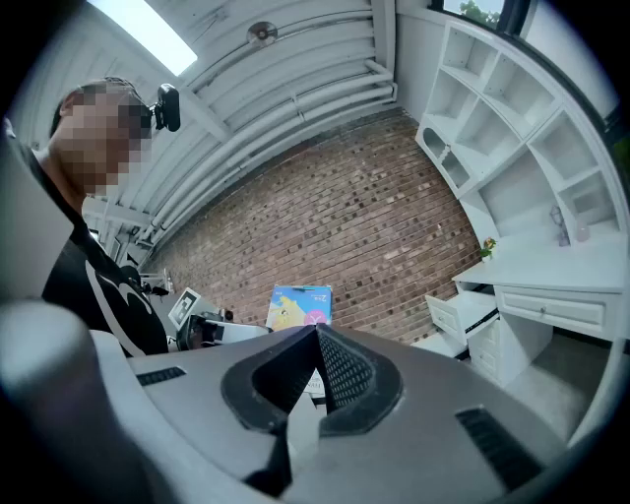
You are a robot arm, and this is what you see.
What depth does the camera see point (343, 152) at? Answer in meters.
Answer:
1.286 m.
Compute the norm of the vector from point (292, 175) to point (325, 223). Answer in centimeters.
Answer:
62.7 cm.
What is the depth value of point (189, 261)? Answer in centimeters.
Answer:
167.0 cm.
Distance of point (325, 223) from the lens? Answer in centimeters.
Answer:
124.4 cm.
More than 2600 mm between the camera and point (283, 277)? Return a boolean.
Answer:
False
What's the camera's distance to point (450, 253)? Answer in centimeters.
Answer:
95.2 cm.
